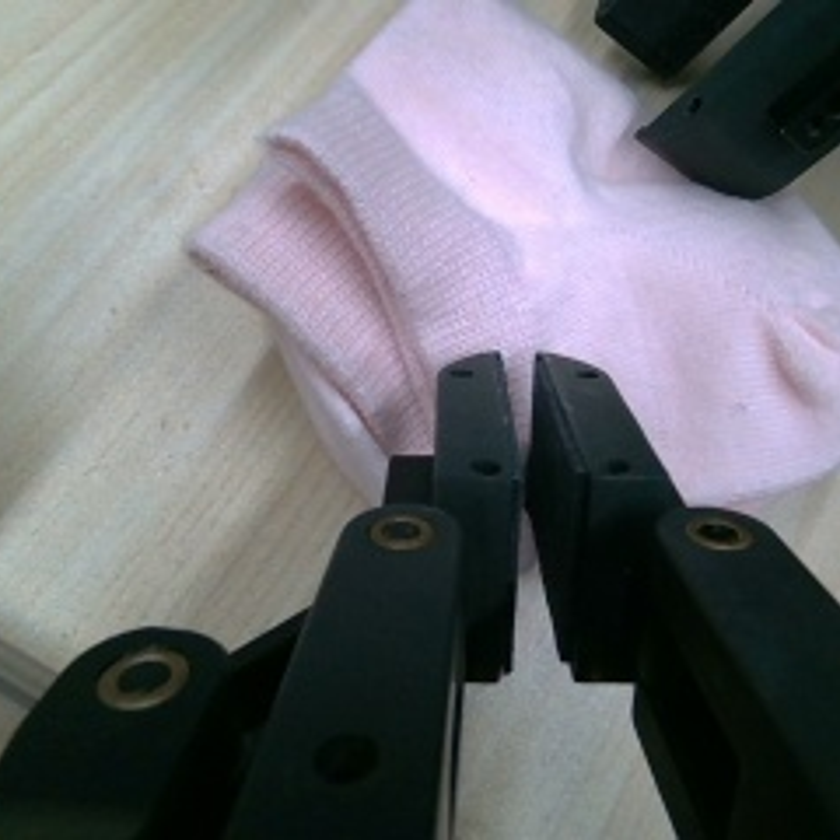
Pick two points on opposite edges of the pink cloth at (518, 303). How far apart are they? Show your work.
Real size: about 8.1 cm
Edge pixels: (270, 134), (786, 485)
Size in the image = sqrt((786 - 270)^2 + (485 - 134)^2) = 624 px
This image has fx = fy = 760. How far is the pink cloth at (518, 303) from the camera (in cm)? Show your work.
Depth = focal length * real size / size in the image = 760 * 8.1 / 624 = 9.9 cm
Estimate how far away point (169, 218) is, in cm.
12.7
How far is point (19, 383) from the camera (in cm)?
11.5
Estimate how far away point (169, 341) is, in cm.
12.2
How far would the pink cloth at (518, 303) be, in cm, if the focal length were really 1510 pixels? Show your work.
Depth = focal length * real size / size in the image = 1510 * 8.1 / 624 = 19.6 cm
